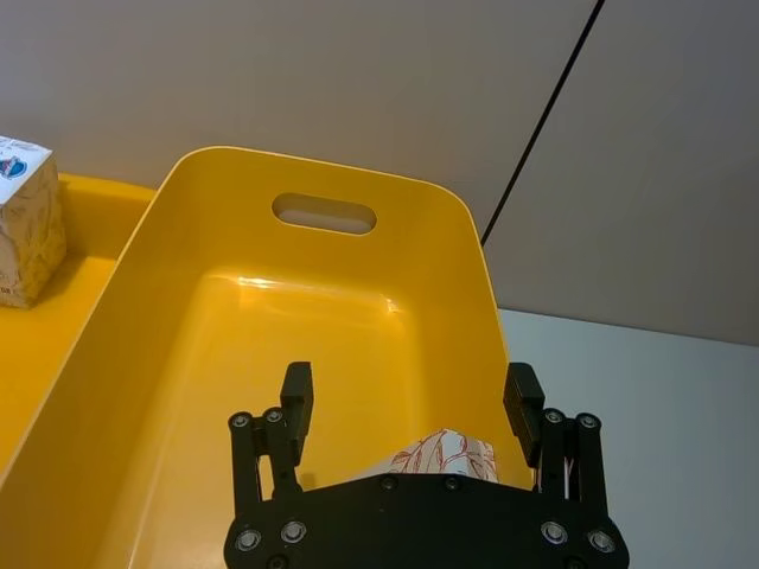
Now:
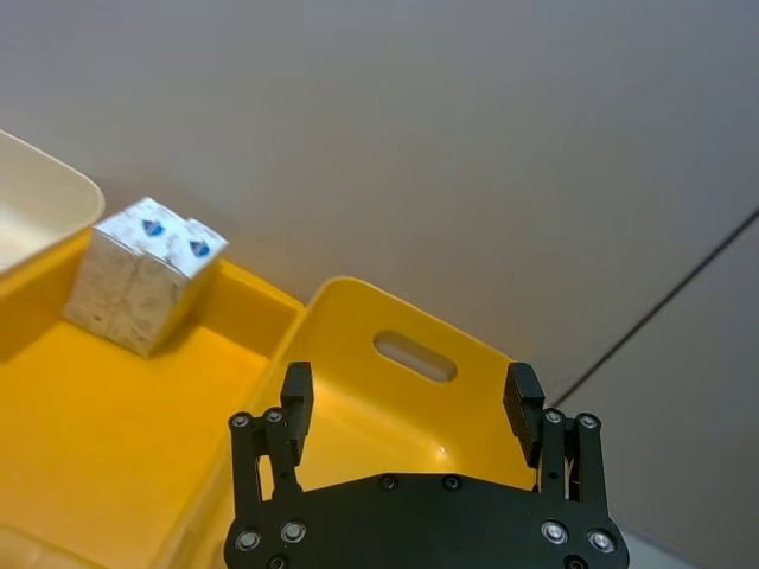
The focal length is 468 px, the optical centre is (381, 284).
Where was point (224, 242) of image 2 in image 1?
[46, 151]
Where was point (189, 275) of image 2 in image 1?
[5, 202]
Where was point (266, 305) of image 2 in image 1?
[137, 210]
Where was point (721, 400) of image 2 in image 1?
[669, 155]
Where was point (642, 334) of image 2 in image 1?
[561, 106]
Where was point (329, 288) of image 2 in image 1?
[187, 167]
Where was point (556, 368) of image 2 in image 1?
[480, 177]
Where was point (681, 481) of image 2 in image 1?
[646, 259]
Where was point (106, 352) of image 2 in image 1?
out of view
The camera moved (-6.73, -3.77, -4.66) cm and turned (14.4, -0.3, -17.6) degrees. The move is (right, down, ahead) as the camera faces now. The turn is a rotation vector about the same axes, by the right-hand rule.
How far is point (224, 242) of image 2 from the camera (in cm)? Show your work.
In image 1: (46, 151)
Lens distortion: small
With the camera's turn undone = (46, 151) rotated by (-14.4, 0.3, 17.6) degrees = (105, 183)
Shift in x = 105 - 224 = -119 px
Pixels from centre = 105 - 381 = -276 px
Depth = (focal length * move right - pixels from centre * move ahead) / shift = (468 * (-6.73) - (-276) * (-4.66)) / (-119) = (-3149.64 - 1286.16) / (-119) = -4435.8 / (-119) = 37.3 cm
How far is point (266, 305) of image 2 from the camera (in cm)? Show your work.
In image 1: (137, 210)
Lens distortion: small
With the camera's turn undone = (137, 210) rotated by (-14.4, 0.3, 17.6) degrees = (162, 259)
Shift in x = 162 - 266 = -104 px
Pixels from centre = 162 - 381 = -219 px
Depth = (focal length * move right - pixels from centre * move ahead) / shift = (468 * (-6.73) - (-219) * (-4.66)) / (-104) = (-3149.64 - 1020.54) / (-104) = -4170.18 / (-104) = 40.1 cm
